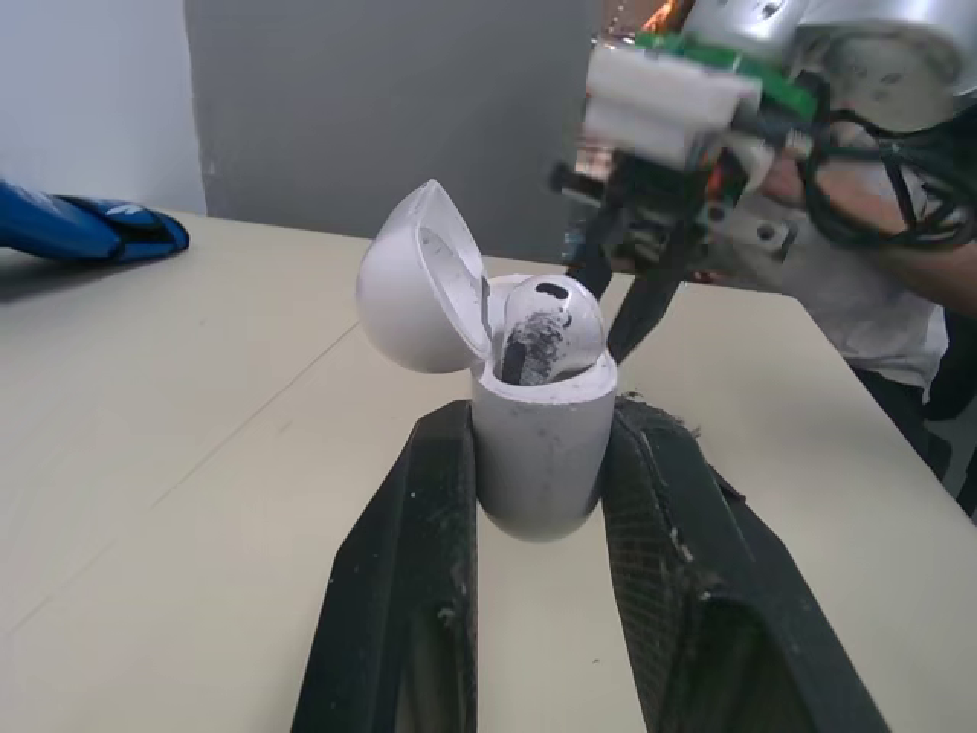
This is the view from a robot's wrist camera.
What is the distance between the lid at pixel 422,286 and the earbud at pixel 554,336, measured point to point? Reply in plain English. -> I'd say 1.9 cm.
Please work out how wide the earbud at pixel 554,336 is. Reply in plain English. -> Close to 1.4 cm.
How far away does the lid at pixel 422,286 sit from the point where this was shot? Reply in plain English. -> Depth: 7.1 cm.
depth of the earbud at pixel 554,336
Reply in plain English. -> Its depth is about 7.9 cm.
